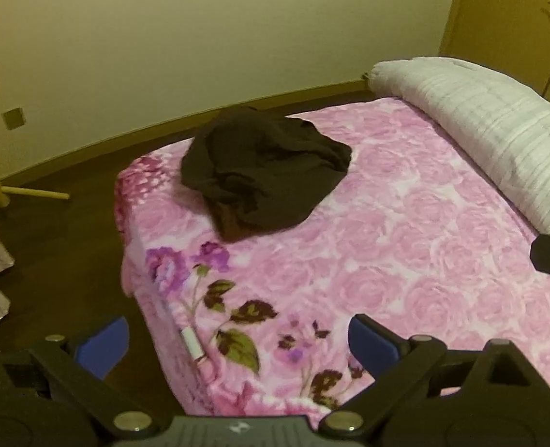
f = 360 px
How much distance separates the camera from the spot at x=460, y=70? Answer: 0.983 m
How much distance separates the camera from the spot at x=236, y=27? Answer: 1.349 m
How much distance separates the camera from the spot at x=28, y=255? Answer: 1.073 m
